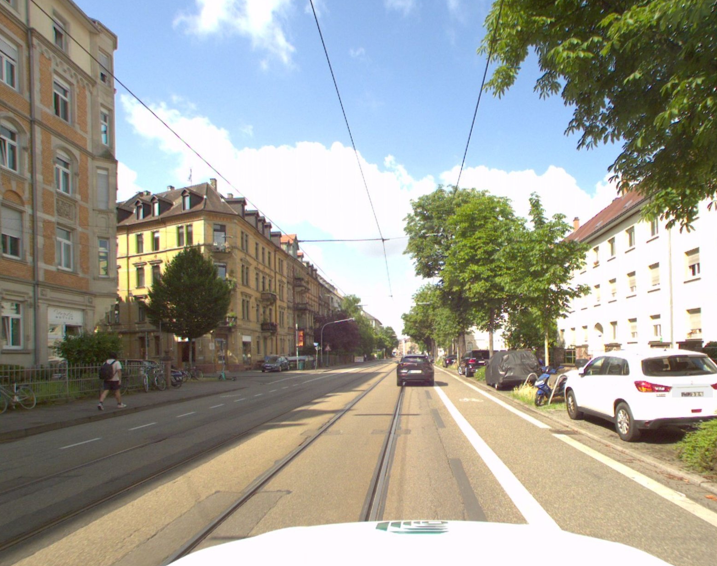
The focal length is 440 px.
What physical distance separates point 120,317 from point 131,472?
49420 millimetres

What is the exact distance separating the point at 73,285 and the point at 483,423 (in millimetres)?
23471

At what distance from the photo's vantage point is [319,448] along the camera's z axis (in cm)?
699

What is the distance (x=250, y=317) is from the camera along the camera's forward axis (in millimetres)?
49741

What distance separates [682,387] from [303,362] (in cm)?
4283

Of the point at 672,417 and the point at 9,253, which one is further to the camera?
the point at 9,253

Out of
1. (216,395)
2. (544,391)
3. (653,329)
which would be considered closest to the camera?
(544,391)

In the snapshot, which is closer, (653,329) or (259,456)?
(259,456)

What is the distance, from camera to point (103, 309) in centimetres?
2641

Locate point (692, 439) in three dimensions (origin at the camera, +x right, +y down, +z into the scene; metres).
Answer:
(4.58, 2.09, 5.38)

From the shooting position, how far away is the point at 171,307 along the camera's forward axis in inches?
1160

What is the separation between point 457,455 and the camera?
619cm

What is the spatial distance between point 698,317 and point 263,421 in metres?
22.3

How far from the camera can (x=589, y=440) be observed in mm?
7403

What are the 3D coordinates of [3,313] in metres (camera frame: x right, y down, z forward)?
(-15.34, 1.51, 21.31)

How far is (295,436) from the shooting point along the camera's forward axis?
8.42m

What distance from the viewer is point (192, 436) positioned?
28.7 feet

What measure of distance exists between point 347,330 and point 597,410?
64.5 m

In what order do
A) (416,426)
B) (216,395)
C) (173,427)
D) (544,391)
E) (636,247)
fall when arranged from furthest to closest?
1. (636,247)
2. (216,395)
3. (544,391)
4. (173,427)
5. (416,426)

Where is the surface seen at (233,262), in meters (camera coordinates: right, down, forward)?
(-12.10, -1.75, 46.73)

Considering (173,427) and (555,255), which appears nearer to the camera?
(173,427)

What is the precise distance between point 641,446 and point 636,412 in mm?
556

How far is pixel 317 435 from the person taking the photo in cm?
834
